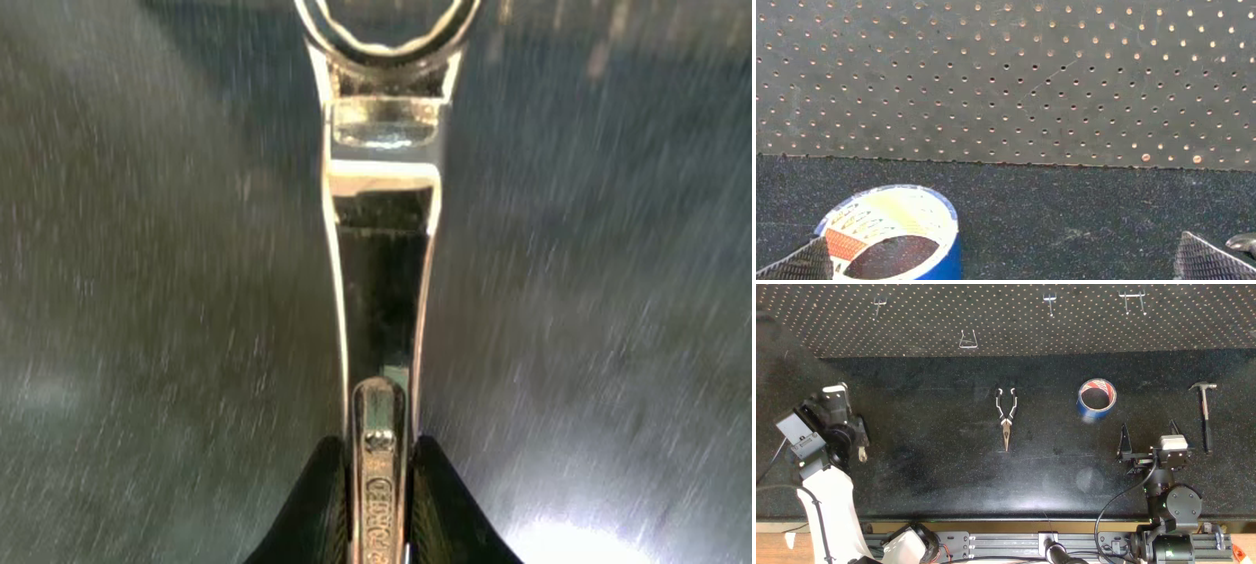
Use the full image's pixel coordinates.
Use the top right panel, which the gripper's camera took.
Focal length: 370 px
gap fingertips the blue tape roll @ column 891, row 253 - 8 in.
